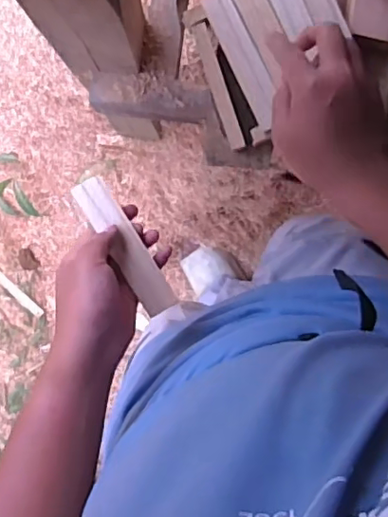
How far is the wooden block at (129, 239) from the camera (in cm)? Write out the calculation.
Endpoints: (82, 181), (166, 310)
Real size ≈ 15.1 cm
Apparent size = √((166 - 82)² + (310 - 181)²) = 154 px
Focal length ≈ 580 px
Distance from the camera = focal length · real size / apparent size = 580 · 15.1 / 154 = 56.9 cm
